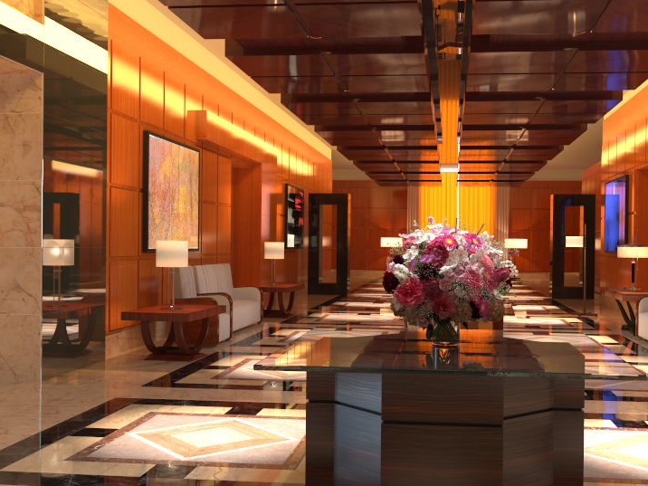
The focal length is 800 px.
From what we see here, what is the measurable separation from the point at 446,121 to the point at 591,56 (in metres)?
10.4

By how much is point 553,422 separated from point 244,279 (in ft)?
38.2

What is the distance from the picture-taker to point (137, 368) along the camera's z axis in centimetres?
801

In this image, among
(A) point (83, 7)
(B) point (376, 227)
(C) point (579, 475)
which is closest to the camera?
(C) point (579, 475)

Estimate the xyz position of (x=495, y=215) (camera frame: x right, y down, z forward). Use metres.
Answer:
(6.54, -1.04, 30.29)

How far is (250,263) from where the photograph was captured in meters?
15.0

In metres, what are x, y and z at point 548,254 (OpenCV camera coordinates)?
(8.55, 0.45, 30.10)

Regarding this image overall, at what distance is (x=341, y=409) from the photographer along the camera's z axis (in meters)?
3.82

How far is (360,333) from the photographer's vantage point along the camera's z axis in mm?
4552

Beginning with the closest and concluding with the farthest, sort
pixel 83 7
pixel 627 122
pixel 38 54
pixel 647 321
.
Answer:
pixel 38 54 < pixel 83 7 < pixel 647 321 < pixel 627 122

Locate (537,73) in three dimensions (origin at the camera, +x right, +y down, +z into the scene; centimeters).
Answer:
(251, -200, 936)

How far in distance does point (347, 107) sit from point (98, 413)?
7.09 meters

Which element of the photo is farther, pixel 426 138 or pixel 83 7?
pixel 426 138

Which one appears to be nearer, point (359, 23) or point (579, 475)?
point (579, 475)

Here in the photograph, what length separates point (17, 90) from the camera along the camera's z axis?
287 inches

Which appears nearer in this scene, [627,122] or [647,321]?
[647,321]

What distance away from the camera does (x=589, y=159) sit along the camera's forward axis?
26.6 meters

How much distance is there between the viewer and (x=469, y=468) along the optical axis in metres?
3.37

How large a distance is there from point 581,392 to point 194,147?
28.6ft

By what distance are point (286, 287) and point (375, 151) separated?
543cm

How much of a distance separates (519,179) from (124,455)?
2108cm

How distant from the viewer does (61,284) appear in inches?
299

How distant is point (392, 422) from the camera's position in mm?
3433
